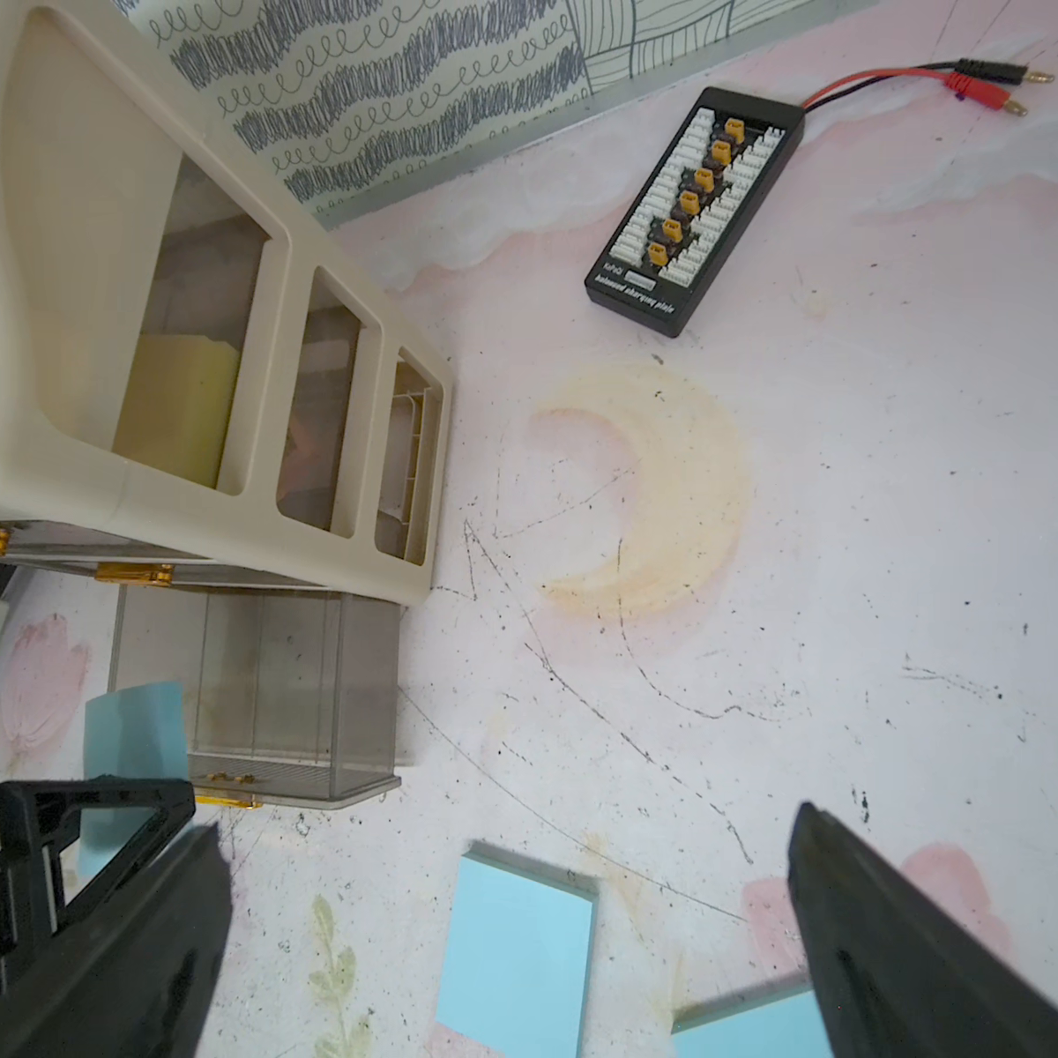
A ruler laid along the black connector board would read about 14.8 centimeters.
